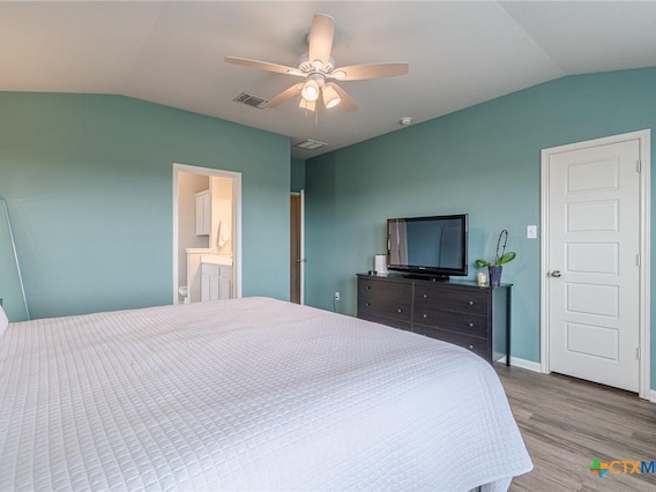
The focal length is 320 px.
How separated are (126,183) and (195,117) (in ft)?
3.52

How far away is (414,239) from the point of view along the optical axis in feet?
12.3

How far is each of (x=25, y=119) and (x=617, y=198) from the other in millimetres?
4983

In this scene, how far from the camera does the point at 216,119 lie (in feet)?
12.1

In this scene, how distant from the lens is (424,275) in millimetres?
3626

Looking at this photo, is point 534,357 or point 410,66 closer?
point 410,66

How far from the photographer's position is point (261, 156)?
409 centimetres

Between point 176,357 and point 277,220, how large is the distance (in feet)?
10.3

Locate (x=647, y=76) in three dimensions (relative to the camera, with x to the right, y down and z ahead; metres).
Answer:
(2.42, -1.28, 2.48)

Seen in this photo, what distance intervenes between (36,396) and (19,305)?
2.42 meters

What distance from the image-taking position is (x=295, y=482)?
723 millimetres

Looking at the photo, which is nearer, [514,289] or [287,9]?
[287,9]

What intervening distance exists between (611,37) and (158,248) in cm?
410

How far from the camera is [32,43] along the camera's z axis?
2.03 metres

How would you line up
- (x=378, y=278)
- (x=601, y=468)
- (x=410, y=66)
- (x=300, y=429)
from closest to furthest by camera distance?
(x=300, y=429) < (x=601, y=468) < (x=410, y=66) < (x=378, y=278)

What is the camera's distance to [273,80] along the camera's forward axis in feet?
9.01

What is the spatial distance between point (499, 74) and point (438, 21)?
1045mm

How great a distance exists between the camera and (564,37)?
222cm

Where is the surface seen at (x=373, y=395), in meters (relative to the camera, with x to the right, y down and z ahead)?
(0.13, 0.45, 0.95)

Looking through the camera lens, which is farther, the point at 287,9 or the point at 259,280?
the point at 259,280

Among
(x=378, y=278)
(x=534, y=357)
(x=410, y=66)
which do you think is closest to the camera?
(x=410, y=66)

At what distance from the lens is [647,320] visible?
2.46 m

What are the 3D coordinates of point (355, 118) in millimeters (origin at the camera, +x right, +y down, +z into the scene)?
(309, -1488, 3691)
